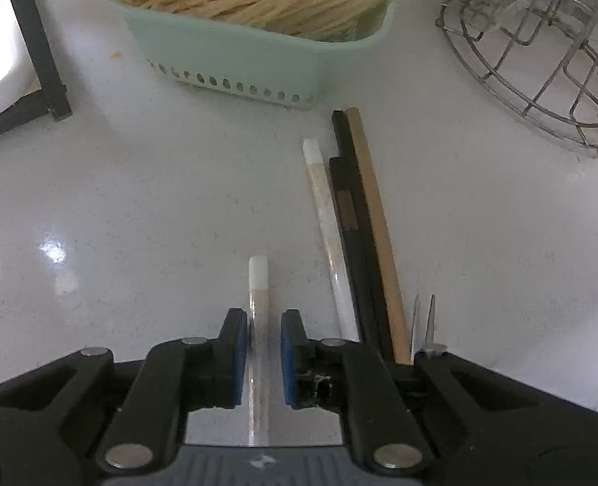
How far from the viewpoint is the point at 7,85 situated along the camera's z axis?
18.7 centimetres

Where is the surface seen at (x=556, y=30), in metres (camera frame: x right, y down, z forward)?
(0.230, -0.179, 0.321)

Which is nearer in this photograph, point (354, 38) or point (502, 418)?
point (502, 418)

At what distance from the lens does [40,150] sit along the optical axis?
20.1cm

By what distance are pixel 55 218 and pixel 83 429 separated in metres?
0.145

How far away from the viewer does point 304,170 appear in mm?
216

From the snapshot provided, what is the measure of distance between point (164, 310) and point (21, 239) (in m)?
0.076

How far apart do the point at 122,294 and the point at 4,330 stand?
56 millimetres

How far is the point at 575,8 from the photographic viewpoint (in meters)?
0.295

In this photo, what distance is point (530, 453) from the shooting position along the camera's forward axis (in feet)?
0.191

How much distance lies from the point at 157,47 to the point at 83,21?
109 millimetres

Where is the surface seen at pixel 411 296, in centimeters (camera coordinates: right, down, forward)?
(4.9, 2.3, 19.4)

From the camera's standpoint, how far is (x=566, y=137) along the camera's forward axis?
0.259 m

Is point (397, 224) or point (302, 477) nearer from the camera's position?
point (302, 477)

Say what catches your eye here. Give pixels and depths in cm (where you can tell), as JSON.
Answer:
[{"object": "wire rack", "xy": [552, 75]}, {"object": "white chopstick", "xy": [258, 276], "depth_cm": 18.7}, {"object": "wooden chopstick", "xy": [379, 222], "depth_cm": 20.5}]

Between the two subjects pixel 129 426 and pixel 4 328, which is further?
pixel 4 328

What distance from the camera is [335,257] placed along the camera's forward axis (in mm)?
195

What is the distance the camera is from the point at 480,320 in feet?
0.630
